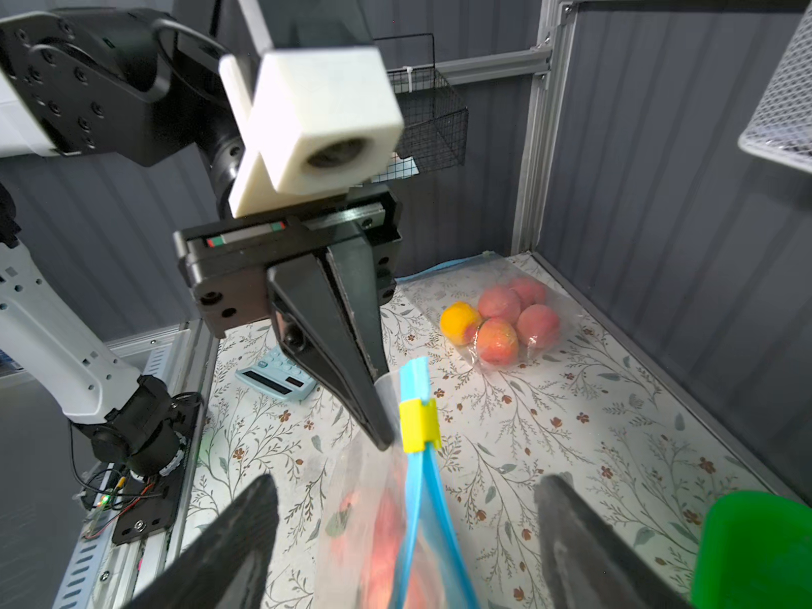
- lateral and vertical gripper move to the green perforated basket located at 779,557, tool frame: right: 342 millimetres, down: 255 millimetres
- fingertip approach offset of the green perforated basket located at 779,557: 125 millimetres
